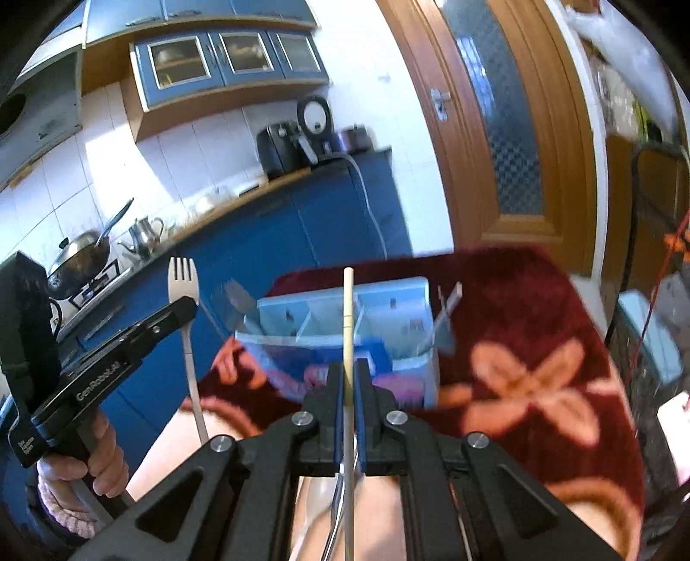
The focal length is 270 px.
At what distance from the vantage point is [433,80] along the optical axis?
911 mm

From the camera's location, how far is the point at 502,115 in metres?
0.848

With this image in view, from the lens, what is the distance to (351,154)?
1.228 meters

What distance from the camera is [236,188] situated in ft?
3.301

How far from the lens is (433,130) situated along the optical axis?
1096mm

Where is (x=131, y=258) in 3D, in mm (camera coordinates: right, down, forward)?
(-911, -176, 845)

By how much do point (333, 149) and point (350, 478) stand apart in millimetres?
1442

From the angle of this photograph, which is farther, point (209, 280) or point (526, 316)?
point (209, 280)

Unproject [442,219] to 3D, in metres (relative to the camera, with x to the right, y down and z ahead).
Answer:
(0.563, -0.468, 1.424)

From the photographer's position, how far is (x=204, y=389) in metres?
0.361

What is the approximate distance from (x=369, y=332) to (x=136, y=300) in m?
0.650

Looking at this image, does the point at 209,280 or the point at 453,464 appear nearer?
the point at 453,464

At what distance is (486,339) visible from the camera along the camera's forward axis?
0.895 ft

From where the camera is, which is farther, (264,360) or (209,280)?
(209,280)

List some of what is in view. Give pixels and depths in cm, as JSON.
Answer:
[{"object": "bench", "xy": [539, 311], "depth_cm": 27.0}, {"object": "thin metal fork", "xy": [183, 281], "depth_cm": 17.9}, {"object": "pale-blue plastic organizer", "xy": [388, 302], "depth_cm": 24.2}, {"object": "slim pale chopstick", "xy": [348, 311], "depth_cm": 12.9}]

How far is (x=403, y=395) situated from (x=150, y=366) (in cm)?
71.3

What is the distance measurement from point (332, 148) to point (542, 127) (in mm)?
1090

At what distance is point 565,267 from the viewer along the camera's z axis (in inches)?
42.12
